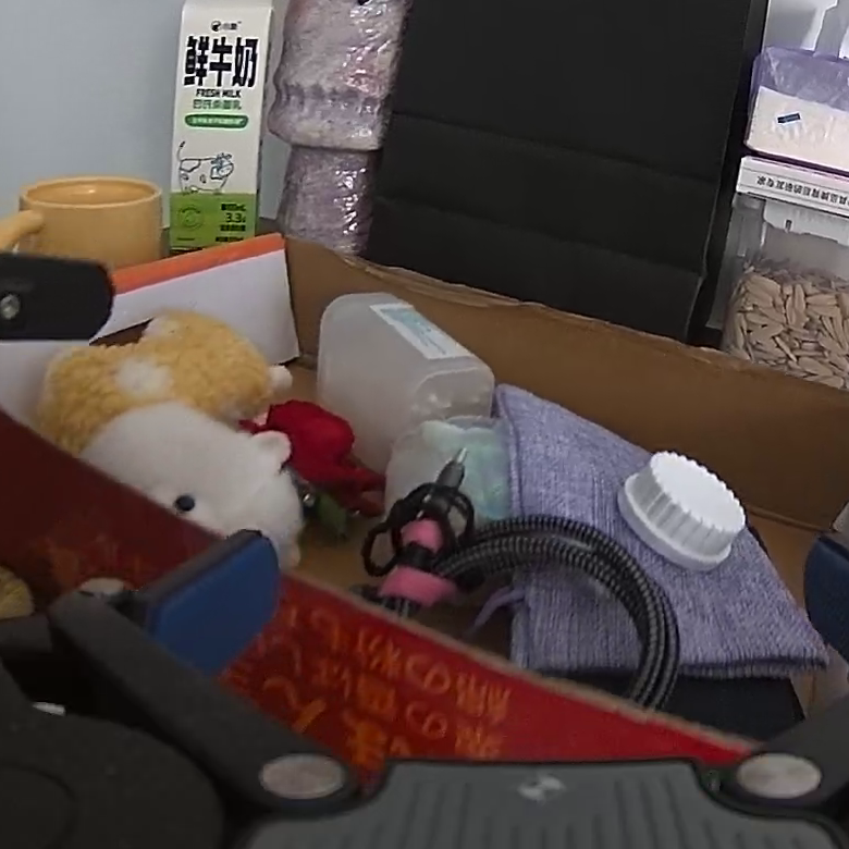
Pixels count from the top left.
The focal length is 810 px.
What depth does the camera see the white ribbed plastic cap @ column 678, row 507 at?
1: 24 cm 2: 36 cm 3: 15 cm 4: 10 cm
1
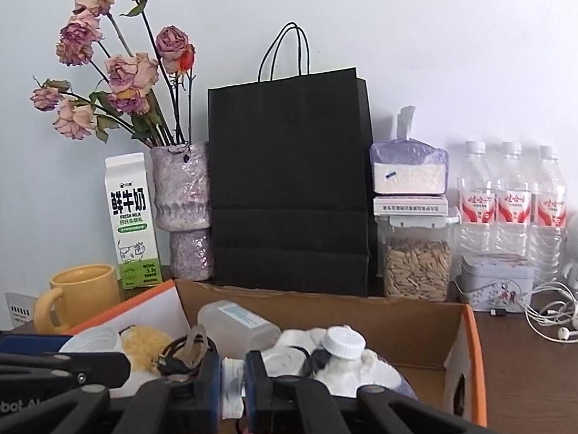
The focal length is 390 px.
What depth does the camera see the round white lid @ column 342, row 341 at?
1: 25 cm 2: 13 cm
1
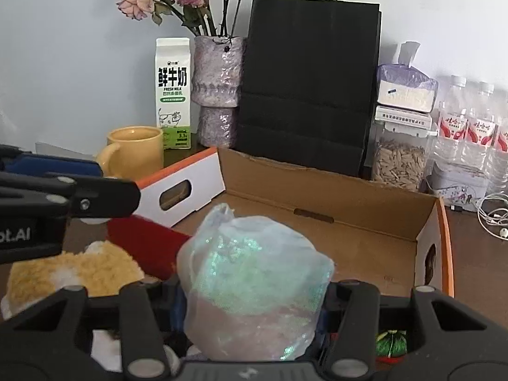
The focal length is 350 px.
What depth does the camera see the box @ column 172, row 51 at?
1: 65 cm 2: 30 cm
1
